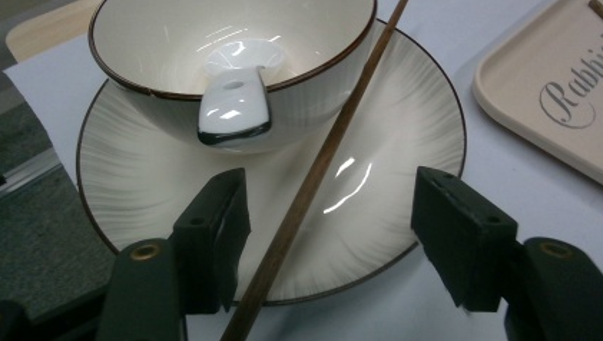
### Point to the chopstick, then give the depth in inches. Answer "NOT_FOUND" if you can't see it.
x=320, y=164, 5.0in

